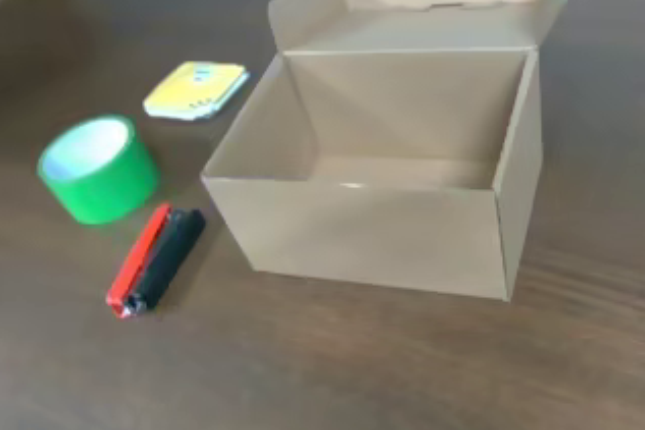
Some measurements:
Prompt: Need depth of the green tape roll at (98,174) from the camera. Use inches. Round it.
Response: roughly 22 in

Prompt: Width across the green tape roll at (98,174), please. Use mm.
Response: roughly 81 mm

